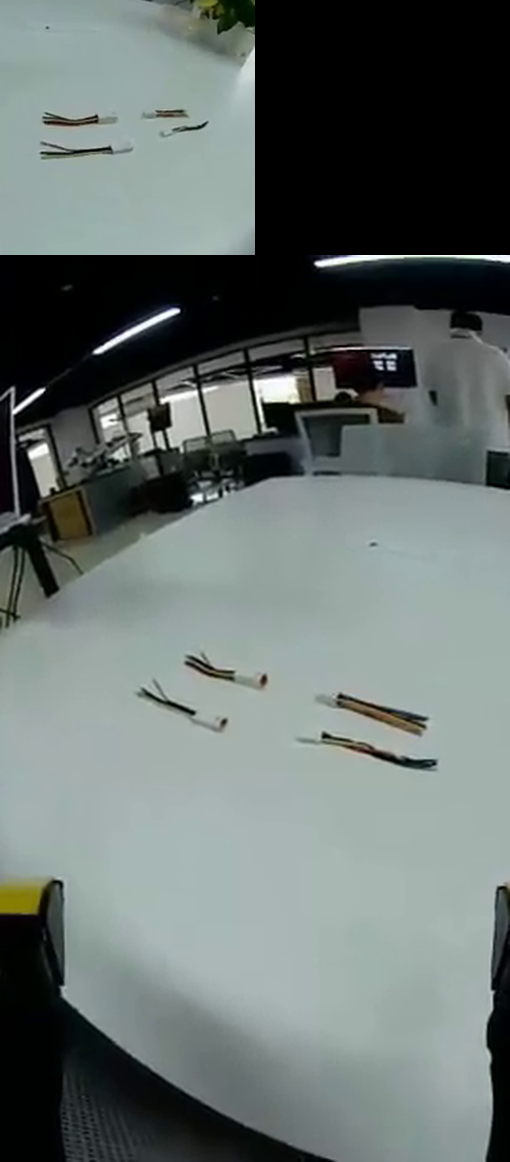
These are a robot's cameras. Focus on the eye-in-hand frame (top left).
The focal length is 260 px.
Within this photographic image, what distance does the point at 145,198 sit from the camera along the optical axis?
0.784 feet

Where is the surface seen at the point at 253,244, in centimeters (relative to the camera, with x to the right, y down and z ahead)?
(12.5, 12.1, 21.9)

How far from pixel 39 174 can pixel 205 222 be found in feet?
0.542

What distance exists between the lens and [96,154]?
0.269 meters

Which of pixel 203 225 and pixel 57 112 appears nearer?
pixel 203 225

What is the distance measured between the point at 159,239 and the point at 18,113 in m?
0.206

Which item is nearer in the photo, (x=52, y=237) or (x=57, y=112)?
(x=52, y=237)

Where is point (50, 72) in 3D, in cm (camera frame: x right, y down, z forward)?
(-11.9, -8.4, 37.7)

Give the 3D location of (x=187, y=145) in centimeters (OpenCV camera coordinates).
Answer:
(7.7, 2.3, 32.6)

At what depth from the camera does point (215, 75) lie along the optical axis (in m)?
0.577

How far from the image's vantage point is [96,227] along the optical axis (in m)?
0.200

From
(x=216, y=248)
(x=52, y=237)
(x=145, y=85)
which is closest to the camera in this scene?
(x=52, y=237)

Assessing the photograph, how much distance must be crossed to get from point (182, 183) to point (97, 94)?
177mm

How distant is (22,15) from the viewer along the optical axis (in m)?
0.570

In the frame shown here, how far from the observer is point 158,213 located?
0.229 meters

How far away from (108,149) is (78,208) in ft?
0.280

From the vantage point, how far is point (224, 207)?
0.834ft

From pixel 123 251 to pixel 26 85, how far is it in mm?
252

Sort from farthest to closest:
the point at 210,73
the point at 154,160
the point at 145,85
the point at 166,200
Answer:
the point at 210,73 > the point at 145,85 > the point at 154,160 > the point at 166,200

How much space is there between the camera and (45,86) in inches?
13.47

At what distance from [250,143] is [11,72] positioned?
1.259 ft

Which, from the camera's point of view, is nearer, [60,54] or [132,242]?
[132,242]

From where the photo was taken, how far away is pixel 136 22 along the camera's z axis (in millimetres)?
775
